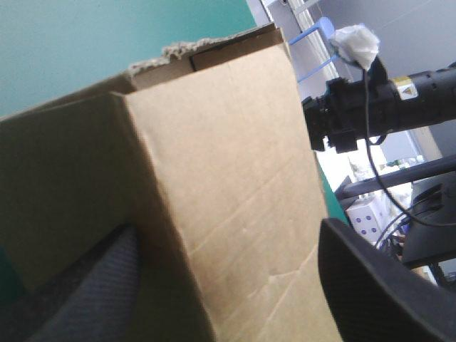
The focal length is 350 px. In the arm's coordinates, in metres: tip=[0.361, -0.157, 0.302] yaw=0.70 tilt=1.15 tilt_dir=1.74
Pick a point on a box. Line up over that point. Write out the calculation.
Box: at (186, 147)
Spot straight below the gripper: (210, 251)
Gap right in the image ≈ -0.022 m
Gap up in the image ≈ 0.030 m
Image right, in the arm's axes = (cos(yaw), sin(yaw)) = (cos(0.70), sin(0.70)) = (0.765, 0.644)
Image up, in the arm's axes = (-sin(yaw), cos(yaw)) = (-0.644, 0.765)
Move = gap right × image right + gap up × image up = -0.022 × (0.765, 0.644) + 0.030 × (-0.644, 0.765) = (-0.036, 0.009) m
New position = tip + move = (0.361, -0.157) + (-0.036, 0.009) = (0.325, -0.148) m
Length of the move = √((-0.036)² + 0.009²) = 0.037 m
Already lined up (within 0.02 m)? 0.037 ≥ 0.02, so no
